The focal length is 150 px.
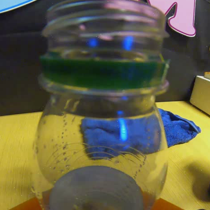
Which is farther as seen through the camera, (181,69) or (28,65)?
(181,69)

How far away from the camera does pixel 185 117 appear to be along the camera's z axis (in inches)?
17.79

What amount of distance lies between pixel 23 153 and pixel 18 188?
88 mm

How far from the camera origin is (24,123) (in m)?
0.32

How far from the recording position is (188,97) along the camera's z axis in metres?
0.57

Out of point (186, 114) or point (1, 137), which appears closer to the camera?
point (1, 137)

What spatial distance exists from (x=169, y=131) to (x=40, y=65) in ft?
1.15

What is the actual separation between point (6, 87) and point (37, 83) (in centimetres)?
7.8

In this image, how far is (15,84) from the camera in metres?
0.28

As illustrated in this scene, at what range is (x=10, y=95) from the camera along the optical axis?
0.30 metres

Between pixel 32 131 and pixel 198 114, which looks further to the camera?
pixel 198 114

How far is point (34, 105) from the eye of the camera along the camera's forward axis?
1.123 ft

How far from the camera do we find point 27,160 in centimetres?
21.7

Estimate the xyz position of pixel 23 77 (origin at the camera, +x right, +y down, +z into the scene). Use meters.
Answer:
(-0.181, -0.076, 0.283)

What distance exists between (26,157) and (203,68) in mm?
681

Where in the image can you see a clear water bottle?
[102, 138]

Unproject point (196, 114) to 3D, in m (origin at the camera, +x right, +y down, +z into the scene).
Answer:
(0.366, 0.029, 0.493)

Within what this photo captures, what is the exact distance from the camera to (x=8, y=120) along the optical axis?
0.32m
